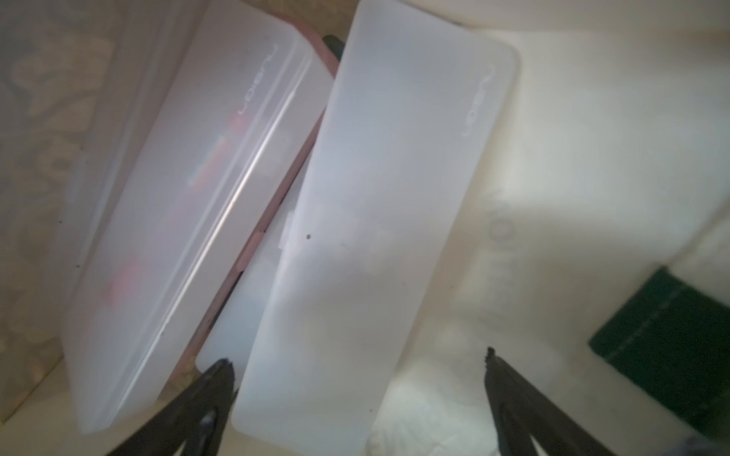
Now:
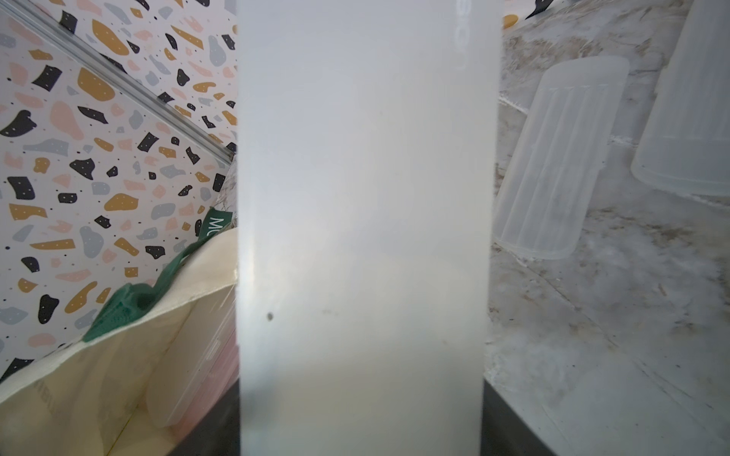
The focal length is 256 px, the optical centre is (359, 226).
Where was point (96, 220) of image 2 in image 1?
out of view
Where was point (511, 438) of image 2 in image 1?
on the gripper
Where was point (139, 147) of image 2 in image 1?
out of view
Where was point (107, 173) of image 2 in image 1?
out of view
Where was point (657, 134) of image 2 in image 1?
out of view
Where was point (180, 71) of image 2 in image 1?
out of view
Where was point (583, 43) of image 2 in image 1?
out of view
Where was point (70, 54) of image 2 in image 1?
out of view
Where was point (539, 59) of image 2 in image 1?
out of view
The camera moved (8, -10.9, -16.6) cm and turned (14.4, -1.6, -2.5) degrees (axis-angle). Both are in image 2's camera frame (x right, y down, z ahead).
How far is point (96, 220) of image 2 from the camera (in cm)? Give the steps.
Same point in image 1: out of view, so can't triangulate
Depth by eye ≈ 56.9 cm
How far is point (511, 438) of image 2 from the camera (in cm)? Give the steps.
Same point in image 1: it moves with the camera, so can't triangulate
Depth by eye ≈ 6.6 cm
